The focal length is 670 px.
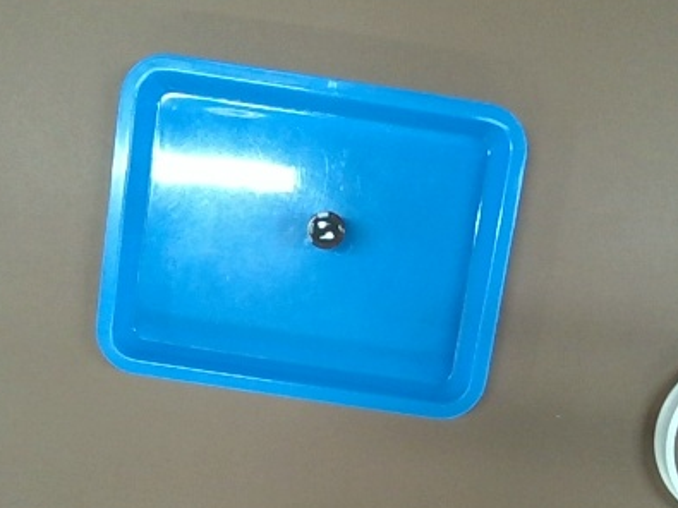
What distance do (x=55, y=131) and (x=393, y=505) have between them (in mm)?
443

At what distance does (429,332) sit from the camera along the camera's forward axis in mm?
583

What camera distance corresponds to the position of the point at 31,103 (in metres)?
0.58

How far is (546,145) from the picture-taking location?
57.8 cm

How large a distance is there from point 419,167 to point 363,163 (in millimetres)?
49

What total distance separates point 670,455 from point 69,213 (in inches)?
22.23

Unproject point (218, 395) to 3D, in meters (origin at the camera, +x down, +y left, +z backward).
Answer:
(0.127, 0.107, -0.588)

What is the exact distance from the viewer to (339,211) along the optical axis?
58.1cm

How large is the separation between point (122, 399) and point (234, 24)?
338 millimetres

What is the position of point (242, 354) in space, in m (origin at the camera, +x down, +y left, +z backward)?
(0.089, 0.085, -0.585)

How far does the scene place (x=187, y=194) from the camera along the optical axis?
1.906 ft

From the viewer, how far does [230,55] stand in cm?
57.8

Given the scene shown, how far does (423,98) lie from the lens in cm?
55.0

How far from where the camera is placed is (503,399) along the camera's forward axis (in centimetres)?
58.5

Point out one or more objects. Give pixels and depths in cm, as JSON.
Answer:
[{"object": "blue tray", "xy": [481, 378], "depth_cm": 55.7}]
